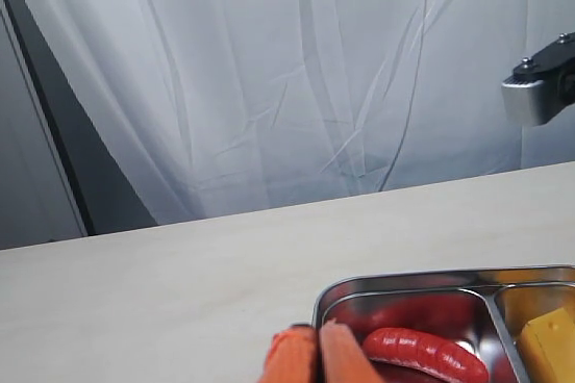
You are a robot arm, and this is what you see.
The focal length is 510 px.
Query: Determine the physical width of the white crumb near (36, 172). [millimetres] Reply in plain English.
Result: This image doesn't seem to have a white crumb in it.
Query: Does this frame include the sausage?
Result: yes
